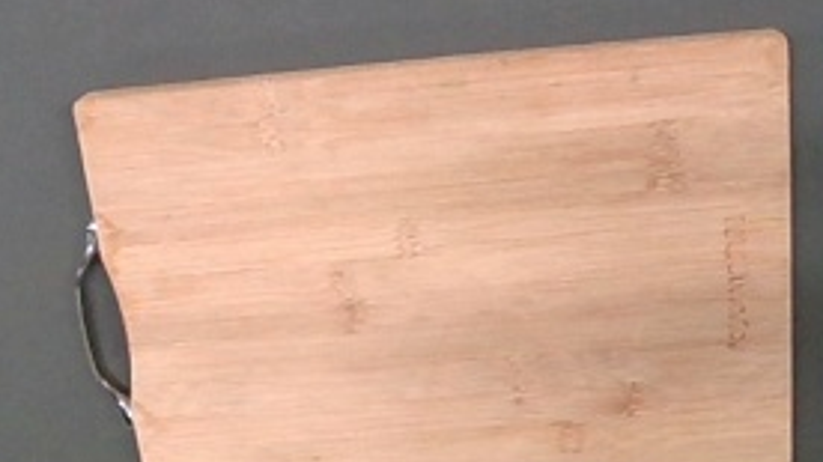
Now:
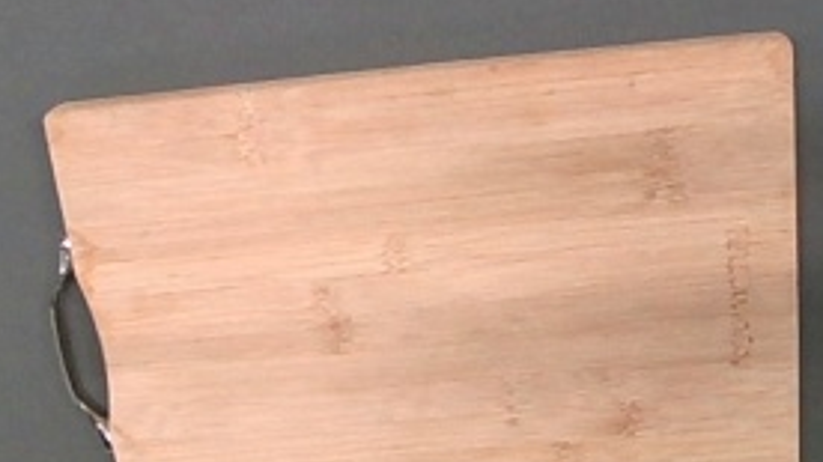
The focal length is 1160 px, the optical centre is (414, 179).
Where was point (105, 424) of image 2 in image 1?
[127, 401]
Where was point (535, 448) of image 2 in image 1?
[539, 427]
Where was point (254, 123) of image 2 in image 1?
[275, 112]
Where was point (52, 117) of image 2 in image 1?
[81, 105]
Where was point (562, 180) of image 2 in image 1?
[568, 169]
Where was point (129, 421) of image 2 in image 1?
[150, 399]
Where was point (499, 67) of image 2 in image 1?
[509, 60]
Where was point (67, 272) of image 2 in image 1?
[92, 254]
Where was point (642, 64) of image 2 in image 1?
[645, 58]
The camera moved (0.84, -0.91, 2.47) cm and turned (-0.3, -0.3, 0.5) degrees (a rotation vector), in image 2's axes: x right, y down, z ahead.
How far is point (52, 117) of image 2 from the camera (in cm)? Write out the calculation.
Same point in image 1: (81, 105)
Lens distortion: small
Without the rotation = (81, 105) rotated by (0.3, 0.3, -0.5) degrees = (87, 102)
Shift in x = 87 - 52 = 35 px
Pixels from centre = 87 - 414 = -327 px
Depth = (focal length · move right - pixels from centre · move ahead) / shift = (1160 · 0.84 - (-327) · 2.47) / 35 = (974.4 - (-807.69)) / 35 = 1782.09 / 35 = 50.9 cm
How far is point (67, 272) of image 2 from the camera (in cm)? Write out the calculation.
Same point in image 1: (92, 254)
Lens distortion: small
Without the rotation = (92, 254) rotated by (0.3, 0.3, -0.5) degrees = (99, 251)
Shift in x = 99 - 67 = 32 px
Pixels from centre = 99 - 414 = -315 px
Depth = (focal length · move right - pixels from centre · move ahead) / shift = (1160 · 0.84 - (-315) · 2.47) / 32 = (974.4 - (-778.05)) / 32 = 1752.45 / 32 = 54.8 cm
